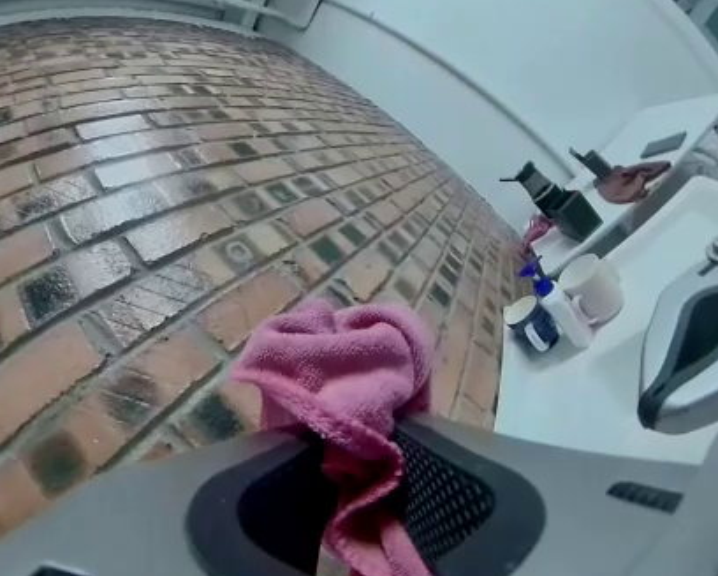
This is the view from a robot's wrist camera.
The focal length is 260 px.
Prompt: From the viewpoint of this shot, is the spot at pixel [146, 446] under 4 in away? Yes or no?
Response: No.

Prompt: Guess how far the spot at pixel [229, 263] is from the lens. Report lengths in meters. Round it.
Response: 0.27 m.

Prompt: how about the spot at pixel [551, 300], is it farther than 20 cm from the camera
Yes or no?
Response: Yes.

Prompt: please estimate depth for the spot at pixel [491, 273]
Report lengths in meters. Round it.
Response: 0.70 m.

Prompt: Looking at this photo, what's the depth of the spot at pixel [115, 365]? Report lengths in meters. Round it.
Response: 0.16 m.

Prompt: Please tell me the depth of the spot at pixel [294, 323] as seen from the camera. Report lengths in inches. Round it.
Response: 4 in.

